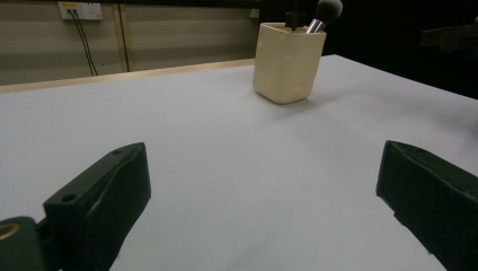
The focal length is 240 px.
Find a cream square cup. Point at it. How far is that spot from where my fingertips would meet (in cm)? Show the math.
Where the fingertips would meet: at (261, 149), depth ≈ 11.2 cm
Cream square cup: at (289, 50), depth ≈ 33.7 cm
Ahead = object depth − fingertip depth = 33.7 − 11.2 = 22.5 cm
Right of the fingertips ≈ 5.9 cm
Down from the fingertips ≈ -12.4 cm
Straight-line distance = √(ahead² + right² + down²) = √(22.5² + 5.9² + (-12.4)²) = 26.4 cm
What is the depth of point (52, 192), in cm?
20.2
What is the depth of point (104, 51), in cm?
130.0
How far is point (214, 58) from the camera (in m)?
1.773
